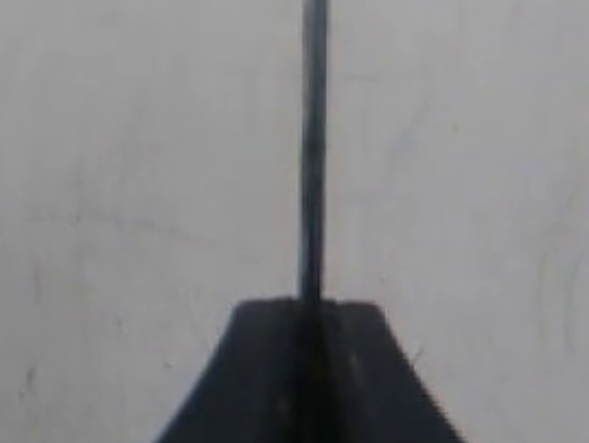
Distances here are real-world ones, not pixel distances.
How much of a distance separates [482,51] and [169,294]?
3.30 inches

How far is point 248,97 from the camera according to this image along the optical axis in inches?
8.73

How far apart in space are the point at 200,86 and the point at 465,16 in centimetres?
5.7

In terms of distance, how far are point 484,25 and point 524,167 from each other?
0.106 ft

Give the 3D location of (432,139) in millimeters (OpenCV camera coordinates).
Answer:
(29, -17, 228)

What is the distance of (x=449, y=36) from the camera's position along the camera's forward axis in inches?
8.73

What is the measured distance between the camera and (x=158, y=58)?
0.715 feet

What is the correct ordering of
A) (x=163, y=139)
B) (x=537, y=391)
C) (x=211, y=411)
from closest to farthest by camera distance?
(x=211, y=411) → (x=163, y=139) → (x=537, y=391)

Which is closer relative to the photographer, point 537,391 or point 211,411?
point 211,411

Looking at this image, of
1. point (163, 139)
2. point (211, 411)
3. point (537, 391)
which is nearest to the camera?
point (211, 411)

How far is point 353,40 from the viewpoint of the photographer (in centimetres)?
22.0

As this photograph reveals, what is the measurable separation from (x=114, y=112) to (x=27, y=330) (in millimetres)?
50

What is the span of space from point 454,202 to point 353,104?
0.031 metres

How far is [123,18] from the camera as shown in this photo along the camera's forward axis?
21.5cm

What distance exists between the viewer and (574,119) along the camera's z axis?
22.9cm

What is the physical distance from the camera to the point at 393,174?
229mm

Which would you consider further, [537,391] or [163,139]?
[537,391]

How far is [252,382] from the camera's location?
0.320ft

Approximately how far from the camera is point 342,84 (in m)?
0.223

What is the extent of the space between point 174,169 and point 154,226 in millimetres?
13

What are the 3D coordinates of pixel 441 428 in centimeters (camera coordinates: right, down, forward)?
(1.2, 1.7, 9.2)

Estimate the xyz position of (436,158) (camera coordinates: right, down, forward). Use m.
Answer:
(0.030, -0.013, 0.229)
